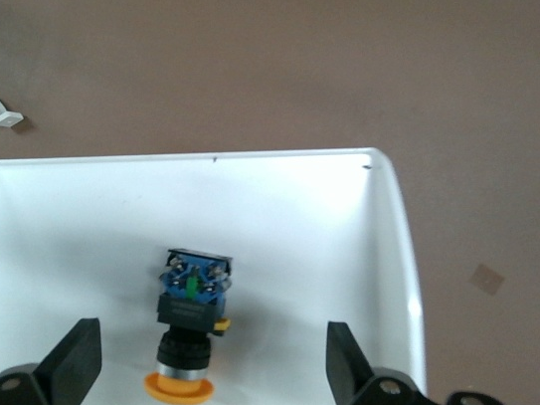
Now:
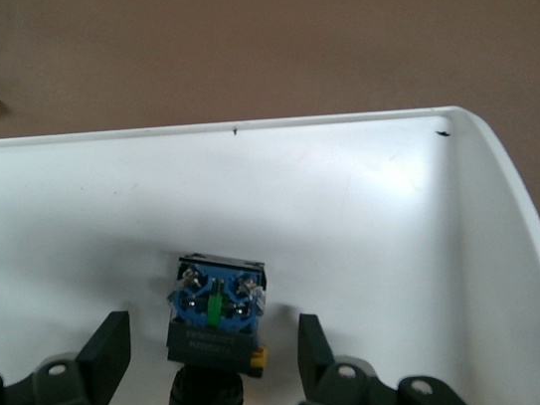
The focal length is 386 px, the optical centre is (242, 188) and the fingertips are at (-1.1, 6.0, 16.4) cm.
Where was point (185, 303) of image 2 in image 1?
[171, 282]
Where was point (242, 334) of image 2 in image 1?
[210, 305]
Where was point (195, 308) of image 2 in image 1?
[178, 286]
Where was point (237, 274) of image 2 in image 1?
[209, 262]
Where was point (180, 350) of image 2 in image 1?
[166, 315]
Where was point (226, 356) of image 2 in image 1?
[198, 320]
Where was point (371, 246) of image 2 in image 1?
[311, 247]
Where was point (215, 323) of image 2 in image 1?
[191, 297]
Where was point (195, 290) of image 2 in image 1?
[179, 272]
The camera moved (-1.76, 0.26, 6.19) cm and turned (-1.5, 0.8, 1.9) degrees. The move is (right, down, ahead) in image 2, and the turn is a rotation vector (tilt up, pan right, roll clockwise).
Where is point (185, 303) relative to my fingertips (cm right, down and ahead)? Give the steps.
In image 1: (171, 282)
Lens distortion: small
With the camera's turn undone = (171, 282) rotated by (1.5, -0.8, -1.9) degrees = (169, 274)
Disparity in y = 274 - 303 = -29 px
Pixels from centre = 274 - 188 = 86 px
Depth = (focal length * move down - pixels from centre * move ahead) / disparity = (386 * 0.26 - 86 * 6.19) / (-29) = (100.36 - 532.34) / (-29) = -431.98 / (-29) = 14.9 cm
Right of the camera = (x - centre x) * depth / focal length = (185 - 242) * 14.9 / 386 = -2.2 cm
Down from the camera = (y - centre y) * depth / focal length = (303 - 188) * 14.9 / 386 = 4.4 cm
From the fingertips = (right, down, depth) - fingertips = (-2.2, 4.4, 14.9) - (-1.1, 6.0, 16.4) = (-1.1, -1.6, -1.5) cm
Between the fingers? maybe
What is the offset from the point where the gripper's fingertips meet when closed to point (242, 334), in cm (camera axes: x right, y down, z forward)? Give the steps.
In image 1: (210, 305)
Lens distortion: small
With the camera's turn undone = (210, 305) rotated by (1.5, -0.8, -1.9) degrees = (209, 295)
Disparity in y = 295 - 334 = -39 px
Pixels from centre = 295 - 188 = 107 px
Depth = (focal length * move down - pixels from centre * move ahead) / disparity = (386 * 0.26 - 107 * 6.19) / (-39) = (100.36 - 662.33) / (-39) = -561.97 / (-39) = 14.4 cm
Right of the camera = (x - centre x) * depth / focal length = (242 - 242) * 14.4 / 386 = 0.0 cm
Down from the camera = (y - centre y) * depth / focal length = (334 - 188) * 14.4 / 386 = 5.4 cm
From the fingertips = (right, down, depth) - fingertips = (0.0, 5.4, 14.4) - (-1.1, 6.0, 16.4) = (1.1, -0.6, -2.0) cm
Between the fingers? yes
